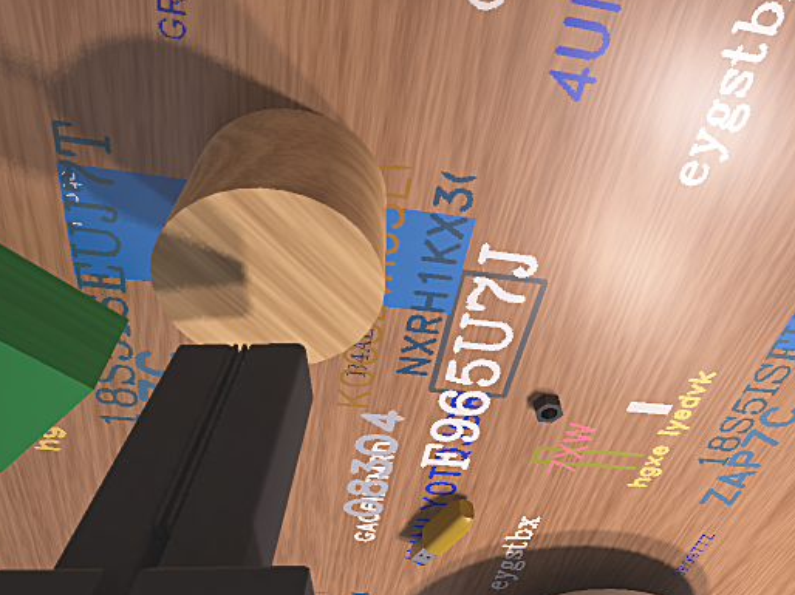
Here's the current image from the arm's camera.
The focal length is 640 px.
Operator: Horizontal alignment with the plug seen at 443,530 requires moving which way, left or right?
Robot: right
Operator: does the tool need to go right to center on the nut seen at 548,408
(Y/N)
Robot: Y
Operator: Determine the left-right offset of the cylinder seen at 276,237 from the fingertips.
Robot: right by 0.6 centimeters
Operator: what's the side-to-side gap from the fingers to the block seen at 20,350
Robot: left by 6.8 centimeters
Operator: Which of point 461,530 and point 522,422 sits nearer to my fingertips?
Robot: point 522,422
Operator: How far is it, along the gripper's heading, from the fingertips to the block seen at 20,350?
Robot: approx. 2.8 centimeters
